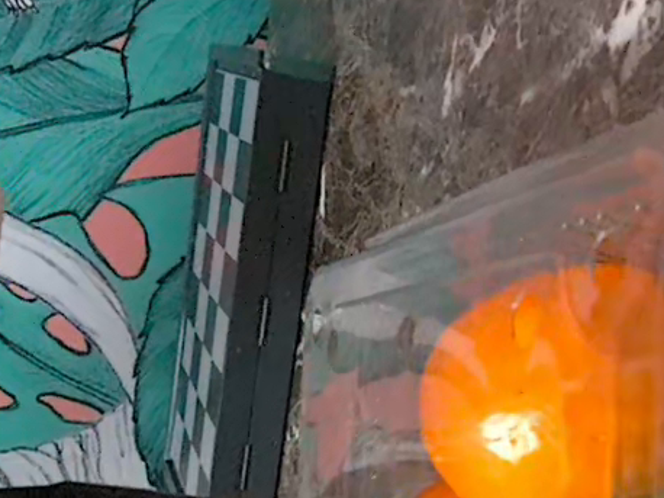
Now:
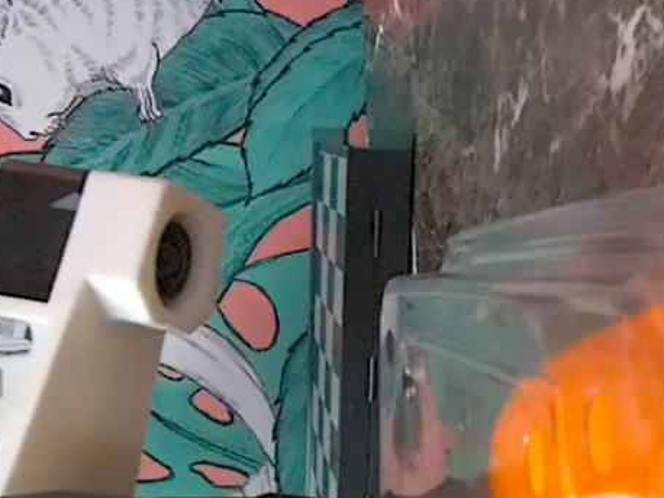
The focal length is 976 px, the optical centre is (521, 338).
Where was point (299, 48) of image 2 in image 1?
out of view
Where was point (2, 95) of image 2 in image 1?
out of view
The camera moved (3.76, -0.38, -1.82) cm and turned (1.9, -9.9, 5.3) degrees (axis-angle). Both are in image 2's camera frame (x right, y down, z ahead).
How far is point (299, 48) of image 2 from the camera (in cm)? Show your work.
Same point in image 1: out of view, so can't triangulate
Estimated depth ~ 69.6 cm
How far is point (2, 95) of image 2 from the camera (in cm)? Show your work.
Same point in image 1: out of view, so can't triangulate
Estimated depth ~ 62.9 cm
